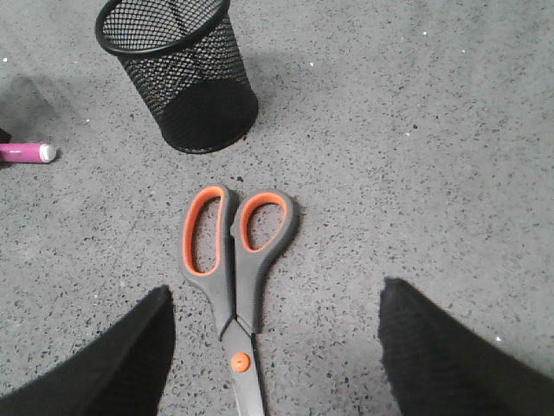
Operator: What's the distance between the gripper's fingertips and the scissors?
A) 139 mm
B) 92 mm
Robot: A
